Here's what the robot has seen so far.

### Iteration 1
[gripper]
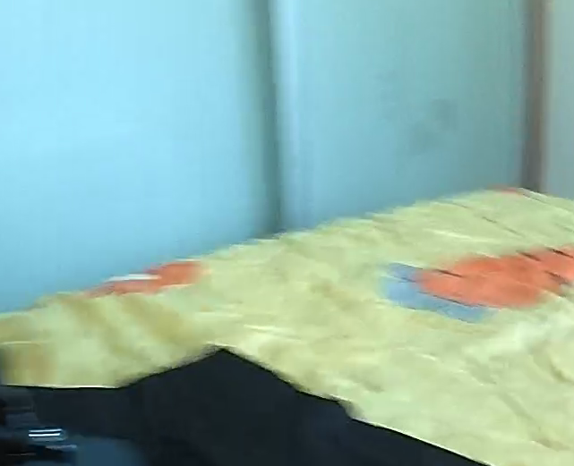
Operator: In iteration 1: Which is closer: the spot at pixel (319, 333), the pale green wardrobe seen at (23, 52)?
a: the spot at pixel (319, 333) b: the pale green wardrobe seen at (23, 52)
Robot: a

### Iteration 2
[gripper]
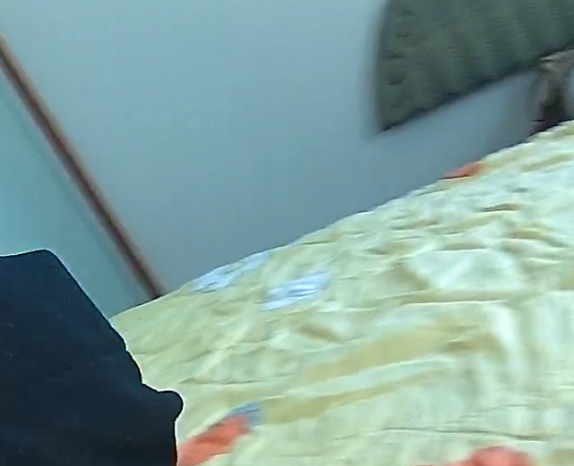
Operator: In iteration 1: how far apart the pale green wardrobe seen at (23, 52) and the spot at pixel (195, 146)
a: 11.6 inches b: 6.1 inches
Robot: a
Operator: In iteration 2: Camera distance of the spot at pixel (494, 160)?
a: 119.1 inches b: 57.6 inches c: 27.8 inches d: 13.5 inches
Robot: c
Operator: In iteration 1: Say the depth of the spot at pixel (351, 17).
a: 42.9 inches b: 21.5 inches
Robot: a
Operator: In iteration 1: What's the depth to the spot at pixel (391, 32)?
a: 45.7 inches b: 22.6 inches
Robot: a
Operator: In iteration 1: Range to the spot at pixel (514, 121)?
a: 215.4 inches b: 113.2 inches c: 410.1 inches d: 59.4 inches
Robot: d
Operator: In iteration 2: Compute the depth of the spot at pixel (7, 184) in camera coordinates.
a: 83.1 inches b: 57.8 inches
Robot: b
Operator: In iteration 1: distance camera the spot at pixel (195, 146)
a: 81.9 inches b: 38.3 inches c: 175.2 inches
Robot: b
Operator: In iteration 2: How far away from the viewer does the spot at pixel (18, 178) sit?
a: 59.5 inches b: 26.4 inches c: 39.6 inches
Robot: a
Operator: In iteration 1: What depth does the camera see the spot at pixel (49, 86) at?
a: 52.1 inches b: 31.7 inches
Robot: b
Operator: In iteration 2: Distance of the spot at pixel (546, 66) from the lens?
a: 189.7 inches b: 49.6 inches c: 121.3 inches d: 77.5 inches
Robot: b
